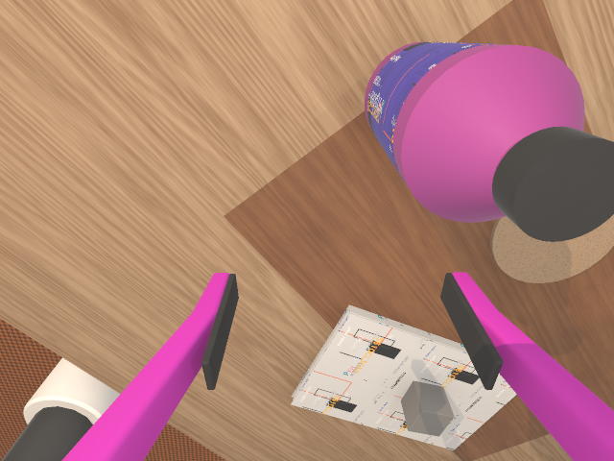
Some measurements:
- What's the camera depth reading for the bottle at x=485, y=140? Answer in a sentence.
- The photo places the bottle at x=485, y=140 at a depth of 11.0 centimetres.
- What's the camera depth reading for the block at x=426, y=408? Answer in a sentence.
- The photo places the block at x=426, y=408 at a depth of 33.0 centimetres.
- What's the camera depth reading for the spot at x=177, y=95? Answer in a sentence.
- The photo places the spot at x=177, y=95 at a depth of 23.6 centimetres.
- What's the camera depth reading for the book at x=384, y=373? Answer in a sentence.
- The photo places the book at x=384, y=373 at a depth of 35.1 centimetres.
